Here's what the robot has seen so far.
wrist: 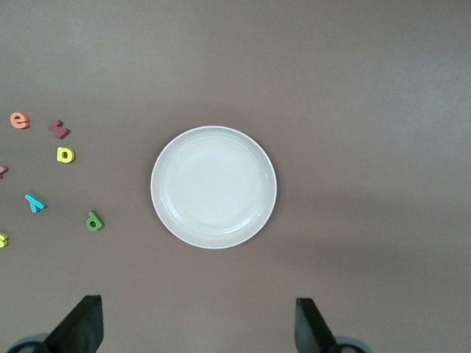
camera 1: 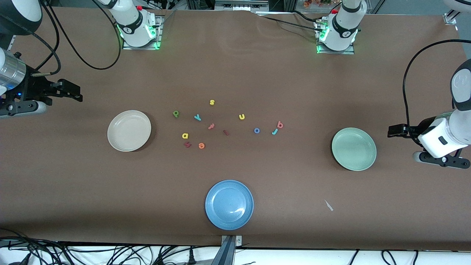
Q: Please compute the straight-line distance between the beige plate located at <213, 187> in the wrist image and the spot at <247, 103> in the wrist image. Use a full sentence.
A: The vector from the beige plate located at <213, 187> in the wrist image to the spot at <247, 103> in the wrist image has a length of 0.14m.
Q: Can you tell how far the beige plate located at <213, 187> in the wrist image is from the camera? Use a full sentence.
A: The beige plate located at <213, 187> in the wrist image has a depth from the camera of 0.54m.
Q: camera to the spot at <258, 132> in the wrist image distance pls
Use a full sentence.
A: The spot at <258, 132> in the wrist image is at a depth of 0.52m.
